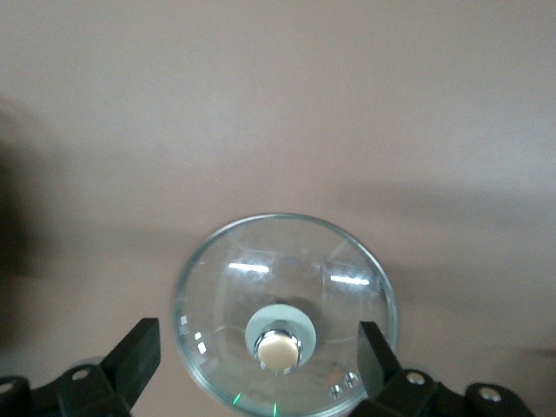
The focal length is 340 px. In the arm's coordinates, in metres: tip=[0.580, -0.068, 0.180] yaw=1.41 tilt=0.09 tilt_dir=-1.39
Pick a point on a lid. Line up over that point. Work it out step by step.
Lid: at (287, 261)
Where the gripper would land: (286, 250)
Offset right in the image ≈ 0.001 m
Offset up in the image ≈ -0.011 m
Image right, in the arm's axes = (cos(yaw), sin(yaw)) = (cos(1.41), sin(1.41)) = (0.160, 0.987)
Image up, in the arm's axes = (-sin(yaw), cos(yaw)) = (-0.987, 0.160)
Move = offset right * image right + offset up * image up = 0.001 * (0.160, 0.987) + (-0.011) * (-0.987, 0.160) = (0.011, -0.001) m
Target = tip + move = (0.580, -0.068) + (0.011, -0.001) = (0.591, -0.069) m
Distance to move = sqrt(0.011^2 + (-0.001)^2) = 0.011 m
Lined up before moving (within 0.02 m)? 0.011 < 0.02, so yes
